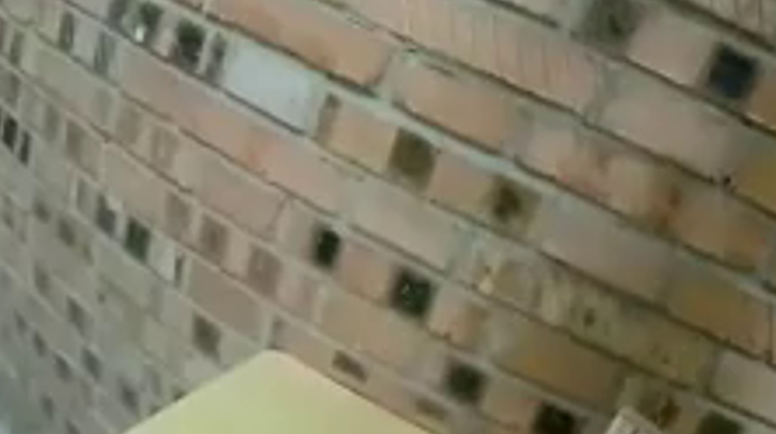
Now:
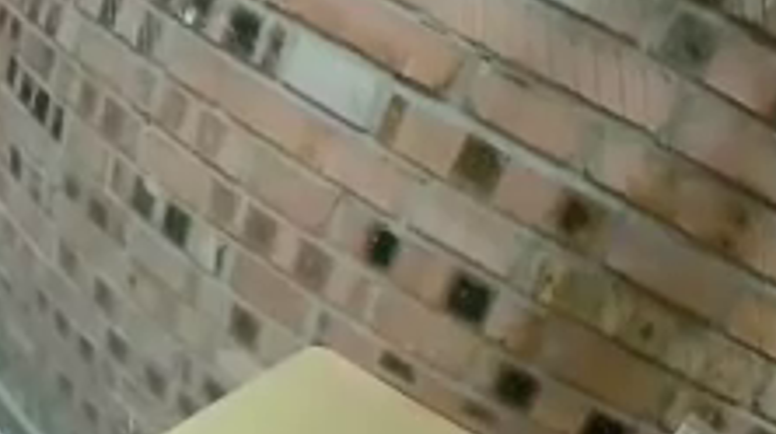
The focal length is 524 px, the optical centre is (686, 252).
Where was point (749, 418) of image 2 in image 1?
[703, 403]
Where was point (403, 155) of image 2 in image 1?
[340, 154]
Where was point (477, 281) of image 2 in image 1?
[418, 276]
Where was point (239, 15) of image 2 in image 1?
[184, 29]
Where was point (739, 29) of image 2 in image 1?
[661, 3]
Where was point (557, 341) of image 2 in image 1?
[501, 332]
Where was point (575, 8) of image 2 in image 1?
out of view
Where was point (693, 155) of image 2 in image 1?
[623, 134]
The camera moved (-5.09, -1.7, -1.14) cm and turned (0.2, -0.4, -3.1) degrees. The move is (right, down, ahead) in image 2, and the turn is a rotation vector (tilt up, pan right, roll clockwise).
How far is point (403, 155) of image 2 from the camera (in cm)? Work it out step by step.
Same point in image 1: (340, 154)
Lens distortion: too large to triangulate
Depth ≈ 44.8 cm
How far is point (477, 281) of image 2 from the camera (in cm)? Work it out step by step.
Same point in image 1: (418, 276)
Lens distortion: too large to triangulate
Depth ≈ 47.4 cm
